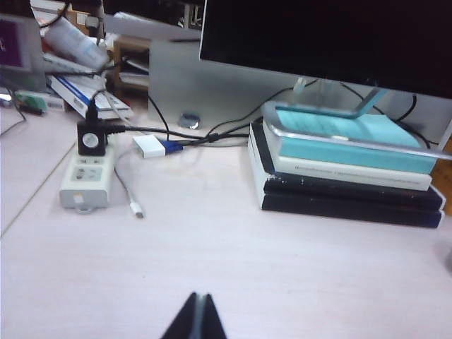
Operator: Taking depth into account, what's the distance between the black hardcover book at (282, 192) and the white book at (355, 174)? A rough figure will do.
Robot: 12 cm
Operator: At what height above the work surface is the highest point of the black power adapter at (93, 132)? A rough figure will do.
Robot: 9 cm
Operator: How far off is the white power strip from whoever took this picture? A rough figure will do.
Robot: 41 cm
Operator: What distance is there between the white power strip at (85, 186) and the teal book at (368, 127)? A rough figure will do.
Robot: 48 cm
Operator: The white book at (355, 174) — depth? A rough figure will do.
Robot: 50 cm
